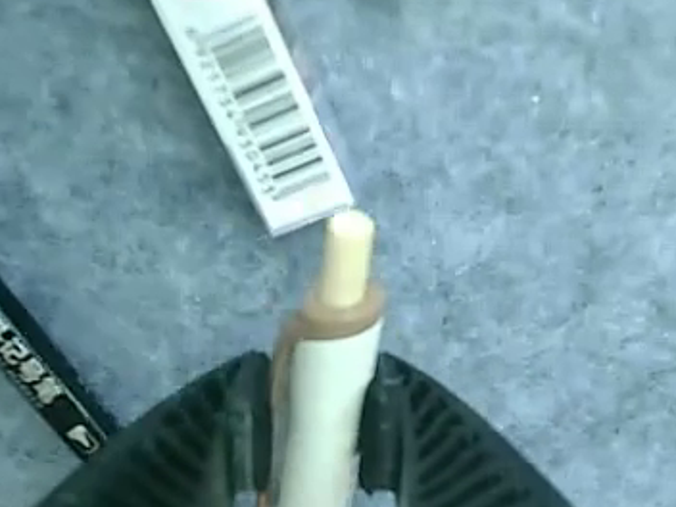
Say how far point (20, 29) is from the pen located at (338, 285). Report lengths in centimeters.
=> 7.7 cm
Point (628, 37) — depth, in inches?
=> 5.5 in
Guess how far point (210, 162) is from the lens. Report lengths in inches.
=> 6.0 in
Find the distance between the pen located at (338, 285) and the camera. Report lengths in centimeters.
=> 10.7 cm
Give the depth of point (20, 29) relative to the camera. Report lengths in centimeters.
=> 14.5 cm
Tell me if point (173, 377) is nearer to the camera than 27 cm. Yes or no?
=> yes
